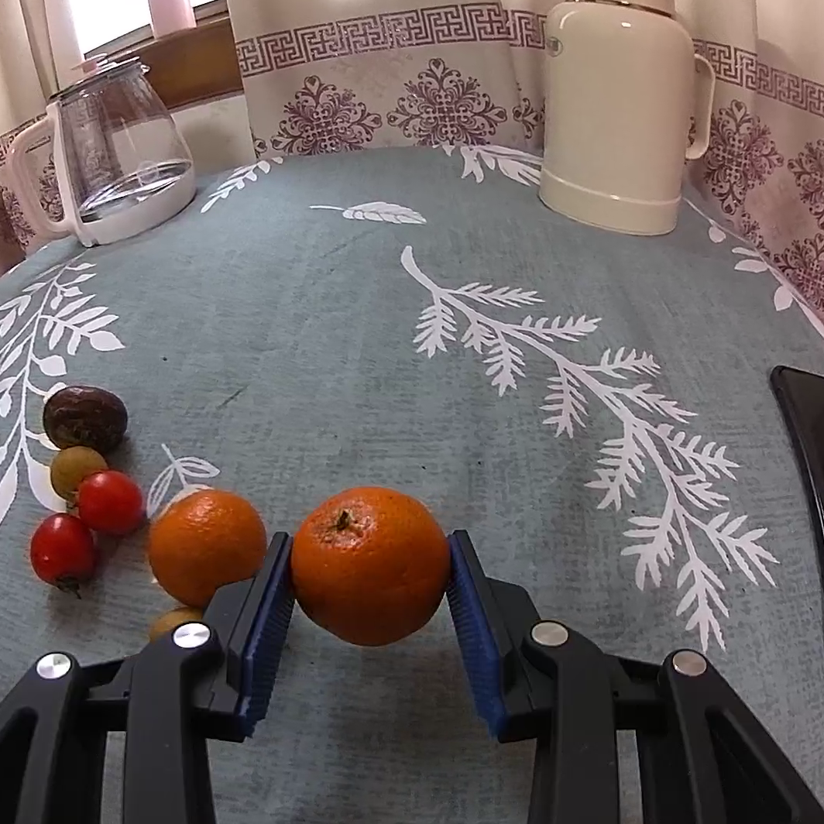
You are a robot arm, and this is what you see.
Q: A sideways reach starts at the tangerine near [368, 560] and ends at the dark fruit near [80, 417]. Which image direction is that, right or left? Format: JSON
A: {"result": "left"}
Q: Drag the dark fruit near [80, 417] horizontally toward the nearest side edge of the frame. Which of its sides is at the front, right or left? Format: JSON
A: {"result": "left"}
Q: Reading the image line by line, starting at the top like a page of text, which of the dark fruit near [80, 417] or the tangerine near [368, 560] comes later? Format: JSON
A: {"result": "the tangerine"}
